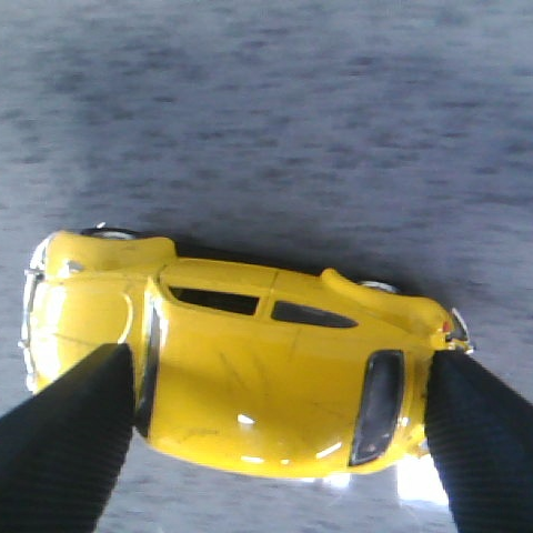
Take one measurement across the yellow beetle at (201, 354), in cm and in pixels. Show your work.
Actual size ~ 9.0 cm
Endpoints: (23, 320), (424, 397)
Apparent size = sqrt((424 - 23)**2 + (397 - 320)**2) = 408 px
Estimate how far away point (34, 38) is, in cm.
14.5
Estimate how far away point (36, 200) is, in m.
0.153
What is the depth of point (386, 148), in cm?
13.7
